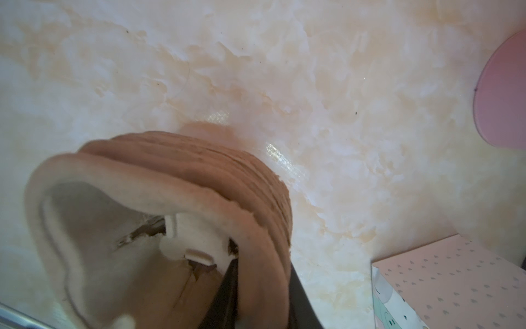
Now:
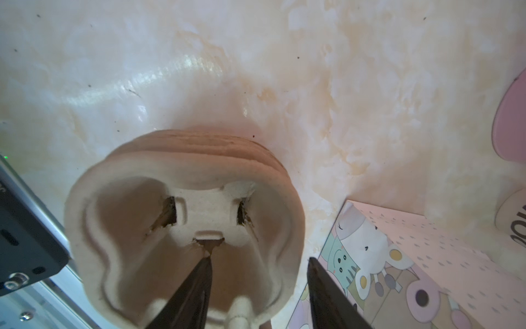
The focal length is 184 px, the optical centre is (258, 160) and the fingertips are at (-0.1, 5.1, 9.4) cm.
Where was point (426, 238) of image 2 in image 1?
[456, 292]
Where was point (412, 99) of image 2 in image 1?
[383, 165]
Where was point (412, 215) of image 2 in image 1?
[444, 243]
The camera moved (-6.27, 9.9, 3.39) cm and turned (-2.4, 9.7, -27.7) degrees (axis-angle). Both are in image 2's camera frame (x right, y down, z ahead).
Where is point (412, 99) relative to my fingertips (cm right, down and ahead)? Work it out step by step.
Same point in image 1: (383, 165)
Lens distortion: small
Corrected for the turn = (383, 165) rotated by (2.4, -9.7, 27.7) degrees = (329, 203)
Disparity in y = 203 - 99 = 104 px
Pixels from centre = 203 - 160 = 43 px
Depth = (focal length · move down - pixels from centre · move ahead) / disparity = (184 · 9.9 - 43 · 3.39) / 104 = (1821.6 - 145.77) / 104 = 1675.83 / 104 = 16.1 cm
Right of the camera ≈ 13.5 cm
Down from the camera ≈ -5.0 cm
Offset = (right, down, depth) - fingertips = (13.5, -5.0, 16.1) - (-0.1, 5.1, 9.4) = (13.6, -10.1, 6.7) cm
Between the fingers? no
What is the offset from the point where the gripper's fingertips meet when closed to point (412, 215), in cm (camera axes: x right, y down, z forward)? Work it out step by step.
Same point in image 1: (444, 243)
Lens distortion: small
Corrected for the turn = (444, 243) rotated by (2.4, -9.7, 27.7) degrees = (340, 284)
Disparity in x = 340 - 412 = -72 px
Pixels from centre = 340 - 258 = 82 px
Depth = (focal length · move right - pixels from centre · move ahead) / disparity = (184 · (-6.27) - 82 · 3.39) / (-72) = (-1153.68 - 277.98) / (-72) = -1431.66 / (-72) = 19.9 cm
Right of the camera ≈ 16.7 cm
Down from the camera ≈ 5.6 cm
Offset = (right, down, depth) - fingertips = (16.7, 5.6, 19.9) - (-0.1, 5.1, 9.4) = (16.8, 0.5, 10.5) cm
Between the fingers? no
